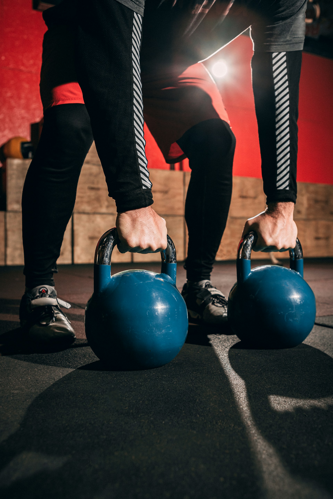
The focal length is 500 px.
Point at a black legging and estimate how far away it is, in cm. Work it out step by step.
Position in the image: (65, 177)
Endpoints: (22, 196), (231, 184)
Size in pixels = sqrt((231 - 22)^2 + (196 - 184)^2) = 209 px
Actual size: about 49.8 cm
Depth = focal length * actual size / size in pixels = 500 * 49.8 / 209 = 119.1 cm
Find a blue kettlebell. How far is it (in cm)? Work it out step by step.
Position in the image: (135, 312)
Endpoints: (114, 228), (145, 368)
Size in pixels = sqrt((145 - 114)^2 + (368 - 228)^2) = 143 px
Actual size: about 26.2 cm
Depth = focal length * actual size / size in pixels = 500 * 26.2 / 143 = 91.6 cm
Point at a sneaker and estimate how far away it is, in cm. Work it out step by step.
Position in the image: (45, 317)
Endpoints: (28, 290), (61, 342)
Size in pixels = sqrt((61 - 28)^2 + (342 - 290)^2) = 62 px
Actual size: about 13.6 cm
Depth = focal length * actual size / size in pixels = 500 * 13.6 / 62 = 109.7 cm
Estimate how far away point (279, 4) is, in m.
1.078
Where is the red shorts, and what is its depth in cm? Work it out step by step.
Position in the image: (157, 92)
Endpoints: (43, 64), (228, 122)
Size in pixels = sqrt((228 - 43)^2 + (122 - 64)^2) = 194 px
Actual size: about 52.8 cm
Depth = focal length * actual size / size in pixels = 500 * 52.8 / 194 = 136.1 cm
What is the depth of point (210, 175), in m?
1.337
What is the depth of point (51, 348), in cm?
105.6
